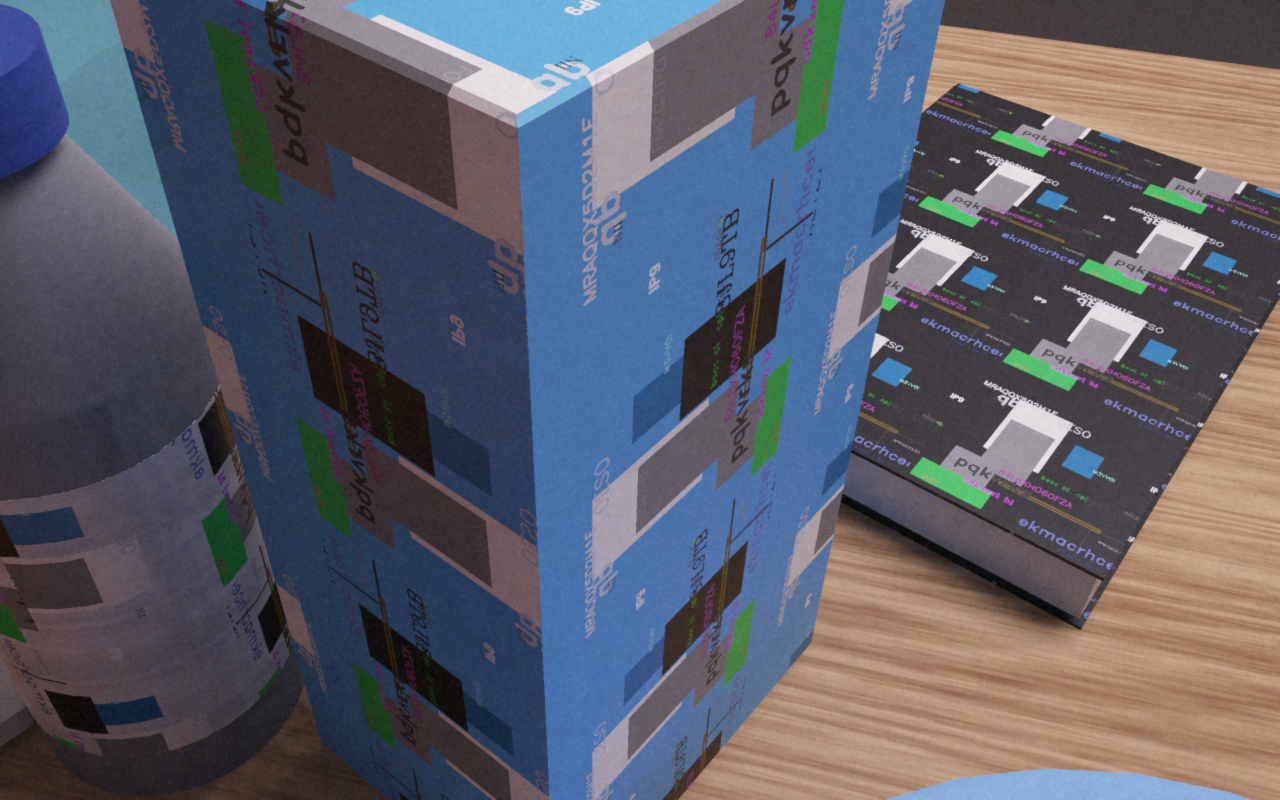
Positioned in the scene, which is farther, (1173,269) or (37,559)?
(1173,269)

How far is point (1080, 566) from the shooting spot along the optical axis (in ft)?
0.87

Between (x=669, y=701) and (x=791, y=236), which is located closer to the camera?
(x=791, y=236)

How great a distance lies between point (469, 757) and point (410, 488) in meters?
0.06

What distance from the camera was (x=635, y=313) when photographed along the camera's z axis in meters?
0.14

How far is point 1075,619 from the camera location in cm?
27.7

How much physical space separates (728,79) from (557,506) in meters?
0.05

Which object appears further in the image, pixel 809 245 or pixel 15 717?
pixel 15 717

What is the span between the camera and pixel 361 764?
0.785 feet

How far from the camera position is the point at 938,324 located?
328 mm

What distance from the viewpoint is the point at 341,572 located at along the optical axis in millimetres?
190

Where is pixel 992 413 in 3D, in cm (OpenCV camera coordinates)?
(8.9, 0.3, 30.2)

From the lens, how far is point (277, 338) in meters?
0.16

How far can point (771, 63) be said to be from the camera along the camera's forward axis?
0.14m

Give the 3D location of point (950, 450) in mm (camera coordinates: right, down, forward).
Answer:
(76, 12, 292)

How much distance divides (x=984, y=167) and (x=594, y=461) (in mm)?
281

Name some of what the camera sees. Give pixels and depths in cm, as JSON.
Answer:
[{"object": "book", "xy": [1051, 342], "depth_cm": 32.3}]

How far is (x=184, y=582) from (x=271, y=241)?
8.6cm
